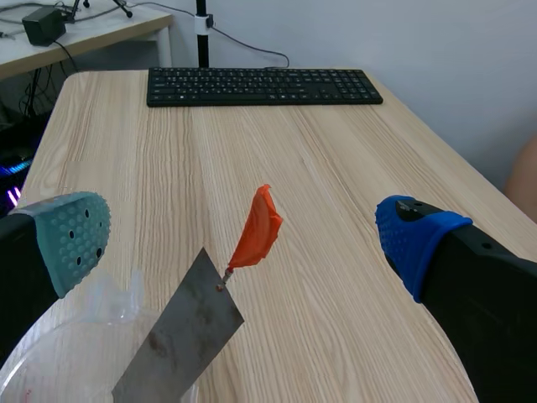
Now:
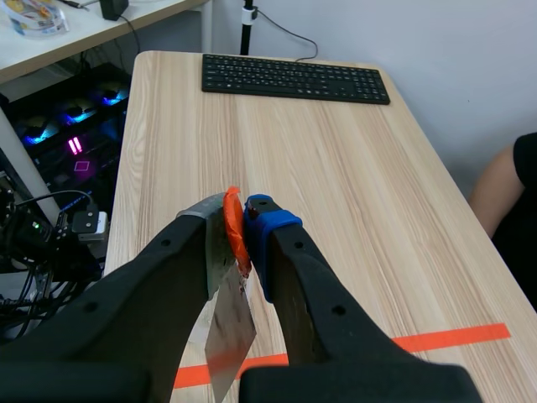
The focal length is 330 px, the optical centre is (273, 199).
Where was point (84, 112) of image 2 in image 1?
[23, 161]
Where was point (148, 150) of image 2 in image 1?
[64, 179]
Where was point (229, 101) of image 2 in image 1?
[183, 114]
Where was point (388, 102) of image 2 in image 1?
[380, 101]
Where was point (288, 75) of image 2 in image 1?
[255, 81]
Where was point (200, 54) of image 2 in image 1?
[146, 70]
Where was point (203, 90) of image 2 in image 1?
[149, 104]
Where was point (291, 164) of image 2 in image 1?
[268, 179]
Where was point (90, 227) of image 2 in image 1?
out of view
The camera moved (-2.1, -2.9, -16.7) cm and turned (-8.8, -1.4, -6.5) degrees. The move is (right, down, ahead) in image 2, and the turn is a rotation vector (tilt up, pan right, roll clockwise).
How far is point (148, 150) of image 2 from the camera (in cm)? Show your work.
Match in image 1: (64, 179)
Lens distortion: small
Corrected for the turn = (64, 179) rotated by (8.8, 1.4, 6.5) degrees = (76, 104)
Shift in x = 76 − 148 = -72 px
Pixels from centre = 76 − 273 = -197 px
Depth = (focal length × move right − pixels from centre × move ahead) / shift = (330 × (-2.1) − (-197) × (-16.7)) / (-72) = (-693 − 3289.9) / (-72) = -3982.9 / (-72) = 55.3 cm
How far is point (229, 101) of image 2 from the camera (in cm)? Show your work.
Match in image 1: (183, 114)
Lens distortion: small
Corrected for the turn = (183, 114) rotated by (8.8, 1.4, 6.5) degrees = (200, 48)
Shift in y = 48 − 101 = -53 px
Pixels from centre = 48 − 199 = -151 px
Depth = (focal length × move down − pixels from centre × move ahead) / shift = (330 × (-2.9) − (-151) × (-16.7)) / (-53) = (-957 − 2521.7) / (-53) = -3478.7 / (-53) = 65.6 cm
